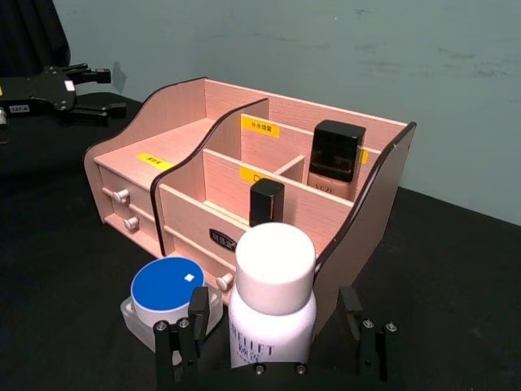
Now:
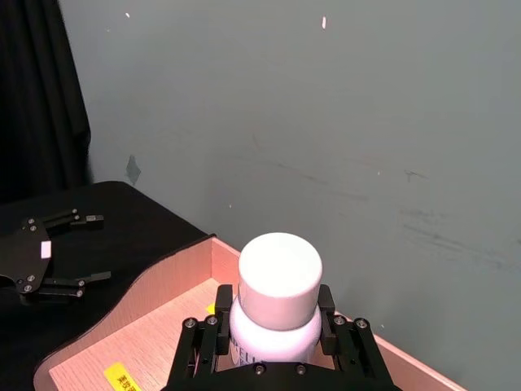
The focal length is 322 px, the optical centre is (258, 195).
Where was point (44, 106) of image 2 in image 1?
[18, 18]
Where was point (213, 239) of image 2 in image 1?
[205, 80]
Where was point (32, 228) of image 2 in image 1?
[54, 72]
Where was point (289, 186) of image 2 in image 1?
[264, 52]
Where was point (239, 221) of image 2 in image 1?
hidden
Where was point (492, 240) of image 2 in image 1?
[421, 54]
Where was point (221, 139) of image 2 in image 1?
[201, 21]
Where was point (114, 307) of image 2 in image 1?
[135, 119]
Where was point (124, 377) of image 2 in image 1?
[151, 158]
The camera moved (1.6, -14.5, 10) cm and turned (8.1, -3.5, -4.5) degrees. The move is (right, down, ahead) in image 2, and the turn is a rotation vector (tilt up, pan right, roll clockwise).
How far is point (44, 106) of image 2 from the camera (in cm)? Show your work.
Same point in image 1: (18, 18)
Lens distortion: small
With the camera's turn undone = (18, 18) rotated by (-8.1, 3.5, 4.5) degrees = (73, 64)
Parallax in y = 64 - 106 = -42 px
Pixels from centre = 64 - 195 = -131 px
Depth = (focal length * move down - pixels from centre * move ahead) / parallax = (322 * (-14.5) - (-131) * 10) / (-42) = (-4669 - (-1310)) / (-42) = -3359 / (-42) = 80.0 cm
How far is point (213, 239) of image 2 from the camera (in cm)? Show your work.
Same point in image 1: (205, 80)
Lens distortion: small
With the camera's turn undone = (205, 80) rotated by (-8.1, 3.5, 4.5) degrees = (234, 127)
Parallax in y = 127 - 239 = -112 px
Pixels from centre = 127 - 195 = -68 px
Depth = (focal length * move down - pixels from centre * move ahead) / parallax = (322 * (-14.5) - (-68) * 10) / (-112) = (-4669 - (-680)) / (-112) = -3989 / (-112) = 35.6 cm
